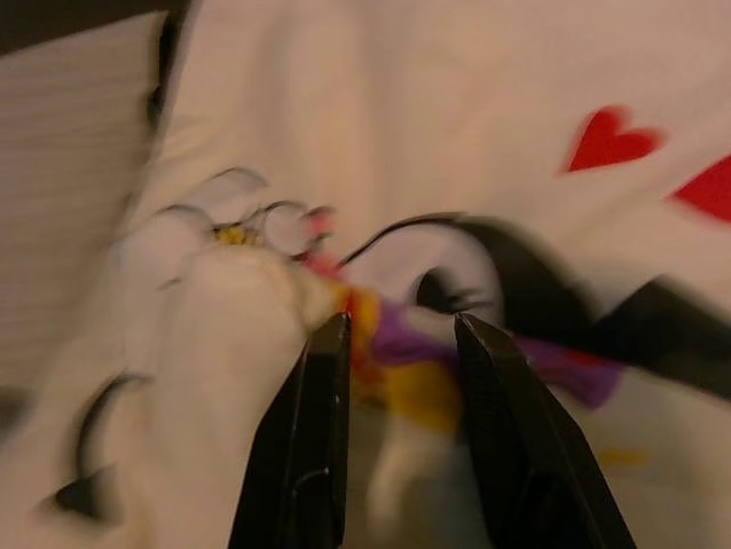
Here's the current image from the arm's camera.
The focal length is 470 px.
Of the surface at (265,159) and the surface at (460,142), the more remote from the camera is the surface at (265,159).
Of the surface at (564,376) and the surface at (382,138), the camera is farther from the surface at (382,138).
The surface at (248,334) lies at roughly 108 mm from the camera.
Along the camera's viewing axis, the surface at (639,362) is 94 mm out.
